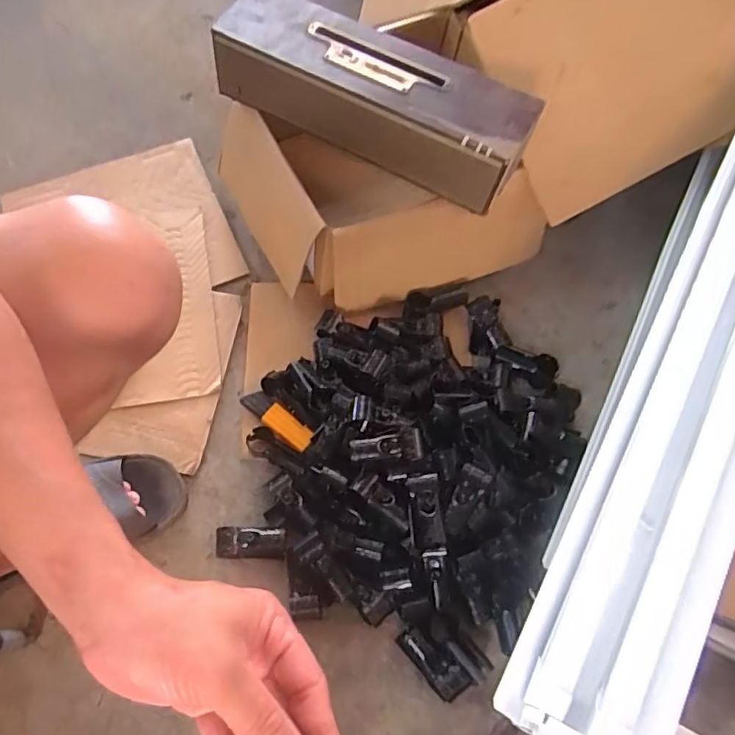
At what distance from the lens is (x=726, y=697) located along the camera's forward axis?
2.118 ft

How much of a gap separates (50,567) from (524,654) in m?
0.385

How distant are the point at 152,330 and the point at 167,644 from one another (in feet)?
0.696

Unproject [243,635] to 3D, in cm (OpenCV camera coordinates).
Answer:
(-6.3, 13.7, 26.9)

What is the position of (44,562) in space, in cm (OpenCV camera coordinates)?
(-16.4, 9.9, 25.6)

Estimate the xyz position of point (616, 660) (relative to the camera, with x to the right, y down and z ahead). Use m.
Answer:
(0.201, 0.243, 0.470)

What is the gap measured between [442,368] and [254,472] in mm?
270

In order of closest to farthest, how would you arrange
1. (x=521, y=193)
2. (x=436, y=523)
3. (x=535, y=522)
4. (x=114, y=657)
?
1. (x=114, y=657)
2. (x=436, y=523)
3. (x=535, y=522)
4. (x=521, y=193)

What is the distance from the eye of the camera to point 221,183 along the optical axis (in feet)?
2.777

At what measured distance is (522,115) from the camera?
67.0cm

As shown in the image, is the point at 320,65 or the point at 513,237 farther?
the point at 513,237

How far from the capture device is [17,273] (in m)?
0.322

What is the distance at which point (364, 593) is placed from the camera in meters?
0.606

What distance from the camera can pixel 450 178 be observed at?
69.1 centimetres

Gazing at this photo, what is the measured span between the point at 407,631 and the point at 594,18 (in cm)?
76.9

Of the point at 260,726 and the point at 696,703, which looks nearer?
the point at 260,726

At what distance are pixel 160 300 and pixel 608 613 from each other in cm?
44.8

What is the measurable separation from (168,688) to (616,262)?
820mm

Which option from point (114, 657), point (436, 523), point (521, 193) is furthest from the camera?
point (521, 193)

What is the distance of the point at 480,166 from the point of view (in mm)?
663

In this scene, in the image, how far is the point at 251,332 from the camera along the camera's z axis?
30.42 inches

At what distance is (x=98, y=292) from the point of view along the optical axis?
330mm
